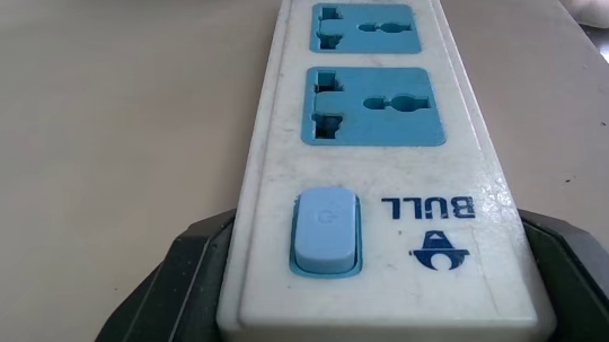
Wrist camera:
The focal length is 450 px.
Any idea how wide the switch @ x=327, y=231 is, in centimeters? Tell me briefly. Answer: Measured across, the switch @ x=327, y=231 comes to 1.1 cm.
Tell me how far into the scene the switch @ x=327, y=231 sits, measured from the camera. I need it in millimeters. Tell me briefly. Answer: The distance from the camera to the switch @ x=327, y=231 is 79 mm.
